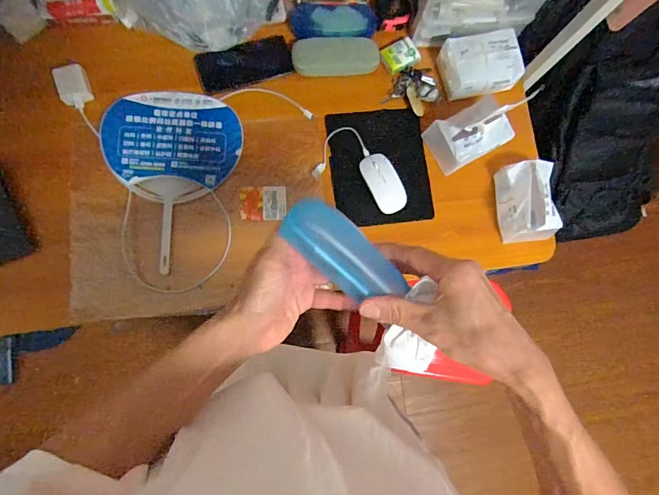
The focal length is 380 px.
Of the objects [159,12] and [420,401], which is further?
[420,401]

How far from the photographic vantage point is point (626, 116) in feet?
2.714

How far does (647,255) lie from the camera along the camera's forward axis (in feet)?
4.387

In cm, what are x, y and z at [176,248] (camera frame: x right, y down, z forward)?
(-25.4, 0.3, 64.4)

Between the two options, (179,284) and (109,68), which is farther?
(109,68)

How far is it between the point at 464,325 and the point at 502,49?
23.06 inches

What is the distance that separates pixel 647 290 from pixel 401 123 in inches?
52.58

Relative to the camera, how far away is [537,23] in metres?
0.808

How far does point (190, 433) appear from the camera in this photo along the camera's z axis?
329 mm

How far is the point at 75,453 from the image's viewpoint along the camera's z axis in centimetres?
29.0

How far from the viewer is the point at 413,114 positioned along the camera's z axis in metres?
0.697

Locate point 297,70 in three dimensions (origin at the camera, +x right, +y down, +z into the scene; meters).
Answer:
(-0.056, -0.313, 0.687)

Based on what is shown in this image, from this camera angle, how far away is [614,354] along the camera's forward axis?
1.459 metres

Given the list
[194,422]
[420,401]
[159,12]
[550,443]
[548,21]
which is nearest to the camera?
[550,443]

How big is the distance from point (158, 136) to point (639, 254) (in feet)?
5.229

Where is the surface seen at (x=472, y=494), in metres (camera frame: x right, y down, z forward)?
(0.479, 0.823, 1.231)

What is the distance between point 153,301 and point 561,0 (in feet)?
3.159

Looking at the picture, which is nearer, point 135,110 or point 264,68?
point 135,110

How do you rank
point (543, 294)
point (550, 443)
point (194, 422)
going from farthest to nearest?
1. point (543, 294)
2. point (194, 422)
3. point (550, 443)

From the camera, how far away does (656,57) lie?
0.771m

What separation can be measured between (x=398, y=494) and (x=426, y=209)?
0.499m

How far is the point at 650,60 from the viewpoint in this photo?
0.773 metres

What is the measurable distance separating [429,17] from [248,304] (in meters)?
0.604
